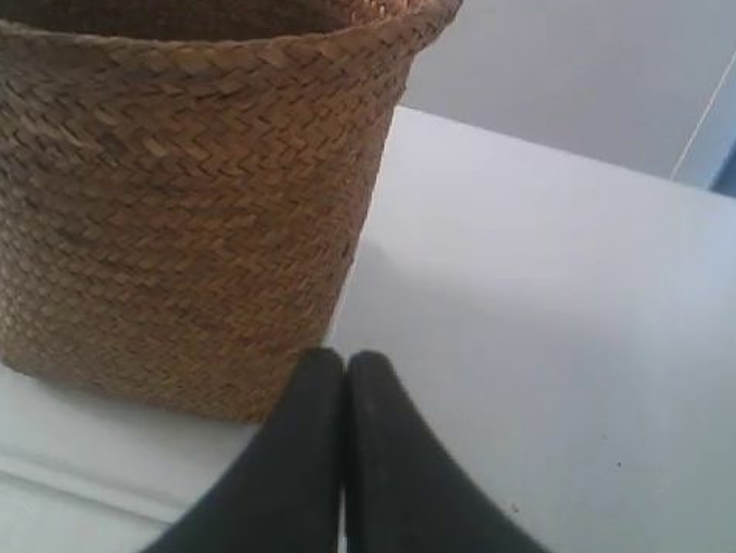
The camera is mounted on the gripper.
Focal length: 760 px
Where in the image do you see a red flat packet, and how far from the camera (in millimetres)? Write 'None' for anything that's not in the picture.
None
